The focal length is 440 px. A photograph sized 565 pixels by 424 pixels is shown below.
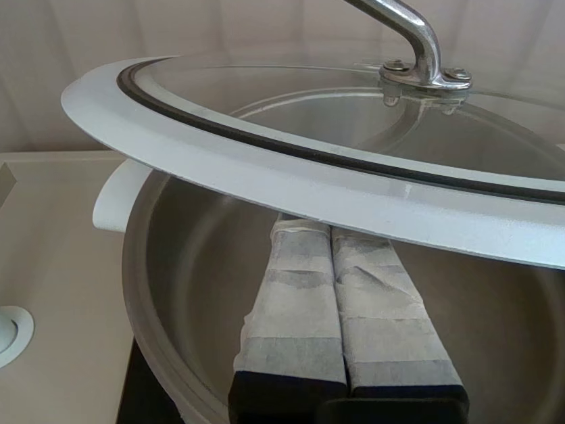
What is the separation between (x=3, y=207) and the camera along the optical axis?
0.448m

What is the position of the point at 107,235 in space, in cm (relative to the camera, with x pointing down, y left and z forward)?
(2.2, 16.4, 41.7)

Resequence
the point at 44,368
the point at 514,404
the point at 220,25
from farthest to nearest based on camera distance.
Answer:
the point at 220,25, the point at 44,368, the point at 514,404

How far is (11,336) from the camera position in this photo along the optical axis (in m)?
0.345

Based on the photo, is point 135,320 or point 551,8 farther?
point 551,8

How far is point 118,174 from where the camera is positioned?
331 millimetres

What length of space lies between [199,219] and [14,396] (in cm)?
18.1

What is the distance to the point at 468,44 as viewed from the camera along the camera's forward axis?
0.439 meters

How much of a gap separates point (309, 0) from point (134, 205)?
24.4 centimetres

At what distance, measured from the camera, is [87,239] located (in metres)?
0.416

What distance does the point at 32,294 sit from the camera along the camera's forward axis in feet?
1.236

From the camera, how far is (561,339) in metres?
0.299

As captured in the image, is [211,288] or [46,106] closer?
[211,288]

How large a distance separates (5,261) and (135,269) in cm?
22.1

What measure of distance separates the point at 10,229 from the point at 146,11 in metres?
0.243

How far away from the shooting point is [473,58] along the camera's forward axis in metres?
0.449

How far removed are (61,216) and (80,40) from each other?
16.8cm

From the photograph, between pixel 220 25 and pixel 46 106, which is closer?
pixel 220 25

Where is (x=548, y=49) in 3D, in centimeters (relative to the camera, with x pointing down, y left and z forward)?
(-16.3, -26.6, 43.5)

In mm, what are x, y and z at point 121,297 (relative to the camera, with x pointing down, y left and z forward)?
(71, 134, 372)

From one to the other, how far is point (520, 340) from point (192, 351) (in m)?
0.233

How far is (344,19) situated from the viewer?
1.332ft

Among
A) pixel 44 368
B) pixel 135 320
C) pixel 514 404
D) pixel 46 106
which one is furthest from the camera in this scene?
pixel 46 106
